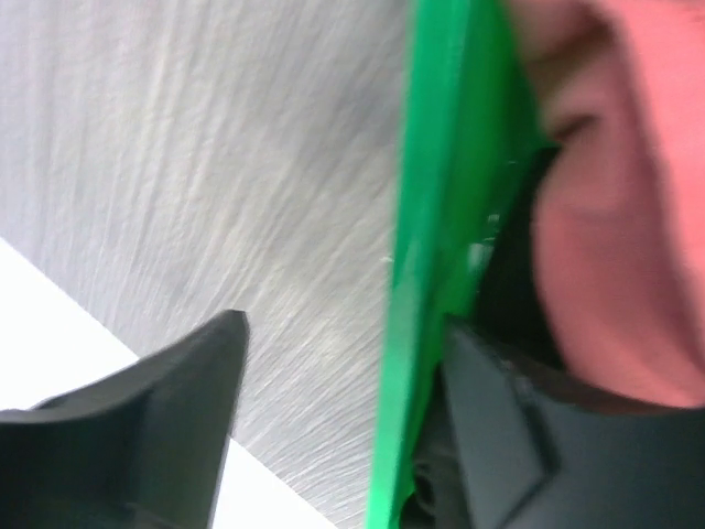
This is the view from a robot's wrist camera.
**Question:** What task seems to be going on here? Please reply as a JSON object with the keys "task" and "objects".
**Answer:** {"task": "apparently handling fabric in a container, or gripping the container's edge", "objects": ["green container", "reddish-pink fabric", "black fabric"]}

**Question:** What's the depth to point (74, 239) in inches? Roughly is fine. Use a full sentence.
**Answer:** Point (74, 239) is at a depth of 12 inches.

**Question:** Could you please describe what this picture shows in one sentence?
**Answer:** A close-up view from above shows two dark gripper fingers at the edge of a bright green container holding reddish-pink and black fabric, with a grey streaked surface and a white area beside it.

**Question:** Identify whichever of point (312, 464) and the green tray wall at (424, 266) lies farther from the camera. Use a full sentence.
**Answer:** Between point (312, 464) and the green tray wall at (424, 266), the more distant from the lens is point (312, 464).

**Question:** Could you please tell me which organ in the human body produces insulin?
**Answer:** The pancreas

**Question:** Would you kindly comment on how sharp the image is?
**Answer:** Rather blurry and soft

